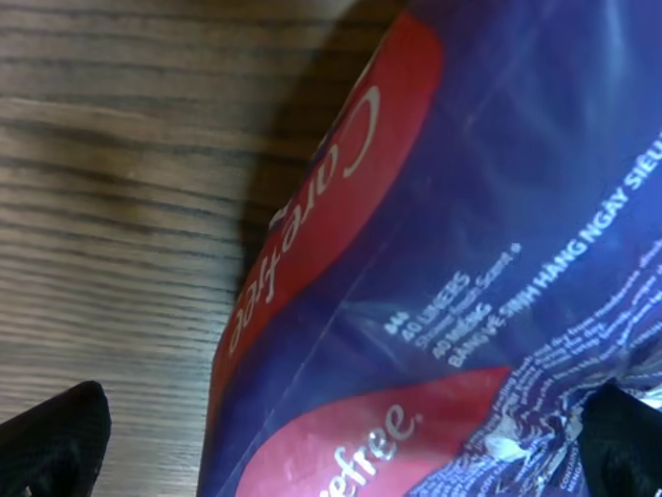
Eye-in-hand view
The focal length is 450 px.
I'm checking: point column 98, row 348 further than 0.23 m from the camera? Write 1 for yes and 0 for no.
0
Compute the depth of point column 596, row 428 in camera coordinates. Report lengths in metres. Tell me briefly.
About 0.081 m.
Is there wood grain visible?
Yes, on the surface at left.
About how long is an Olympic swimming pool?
50 metres
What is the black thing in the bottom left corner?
A gripper fingertip
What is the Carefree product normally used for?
It is normally used for everyday feminine hygiene, worn inside underwear.
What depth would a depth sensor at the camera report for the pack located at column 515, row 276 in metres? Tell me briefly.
Roughly 0.060 m from the viewpoint.
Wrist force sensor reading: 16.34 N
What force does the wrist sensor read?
The wrist force sensor reads 16.34 N.
